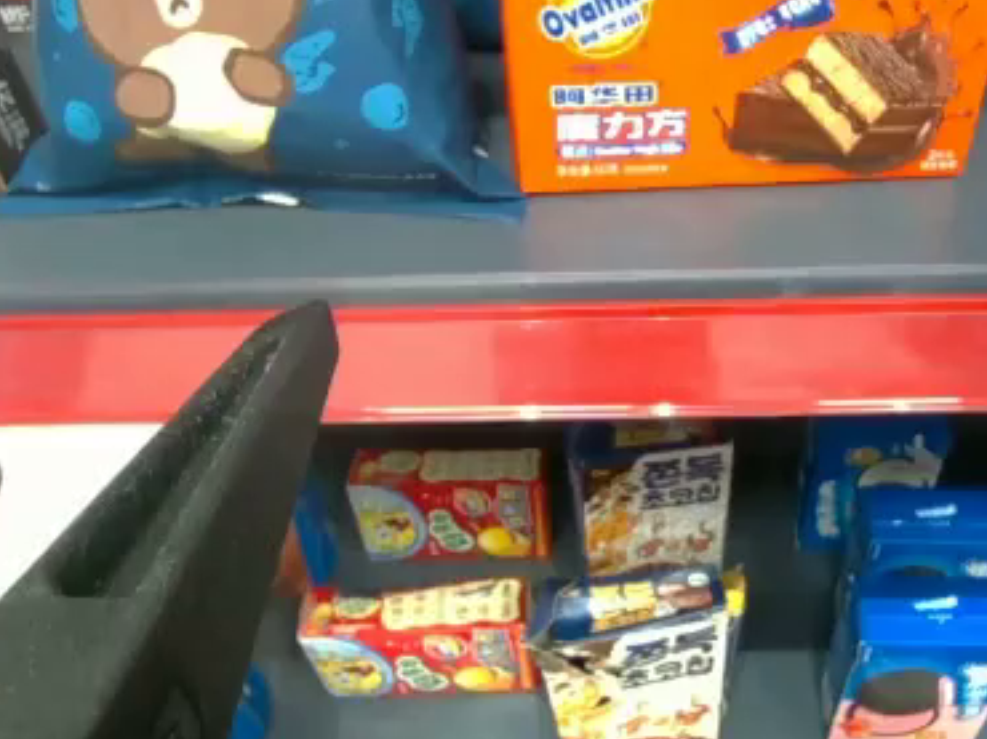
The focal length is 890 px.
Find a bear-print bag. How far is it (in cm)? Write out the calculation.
Location: (233, 28)
Edges: (33, 45), (460, 45)
Size in pixels = 460 - 33 = 427 px
True size ≈ 14.6 cm
Distance from the camera = focal length × true size / size in pixels = 890 × 14.6 / 427 = 30.4 cm
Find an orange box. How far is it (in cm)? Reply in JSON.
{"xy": [761, 41], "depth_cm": 30.5}
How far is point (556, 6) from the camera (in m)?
0.291
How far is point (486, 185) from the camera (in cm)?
33.0
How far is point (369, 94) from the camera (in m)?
0.300
